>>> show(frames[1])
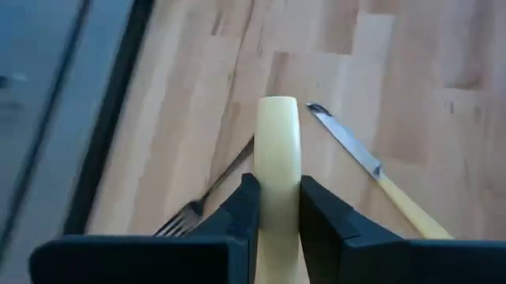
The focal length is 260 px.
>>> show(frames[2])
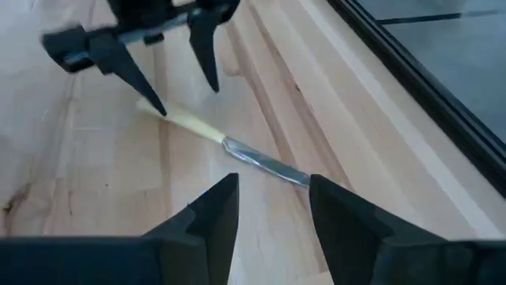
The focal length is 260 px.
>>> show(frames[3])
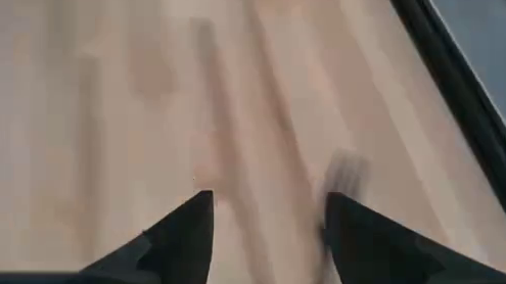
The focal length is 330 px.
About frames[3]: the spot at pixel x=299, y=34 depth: 323 mm.
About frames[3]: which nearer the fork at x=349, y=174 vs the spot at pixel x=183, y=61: The fork at x=349, y=174.
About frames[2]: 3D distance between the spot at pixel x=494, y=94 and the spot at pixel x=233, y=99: 1858 mm.
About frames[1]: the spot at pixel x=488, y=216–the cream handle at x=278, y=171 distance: 251 mm.
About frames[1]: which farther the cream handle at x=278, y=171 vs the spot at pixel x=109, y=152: The spot at pixel x=109, y=152.
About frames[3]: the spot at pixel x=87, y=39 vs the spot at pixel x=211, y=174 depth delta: 53 mm.
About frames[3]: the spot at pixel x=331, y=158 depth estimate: 267 mm.
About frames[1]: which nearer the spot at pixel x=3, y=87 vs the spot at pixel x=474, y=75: The spot at pixel x=474, y=75.
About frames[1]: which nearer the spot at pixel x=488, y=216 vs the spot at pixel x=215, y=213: The spot at pixel x=215, y=213.
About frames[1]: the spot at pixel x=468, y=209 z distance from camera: 238 mm.
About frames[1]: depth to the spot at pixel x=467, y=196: 241 mm.
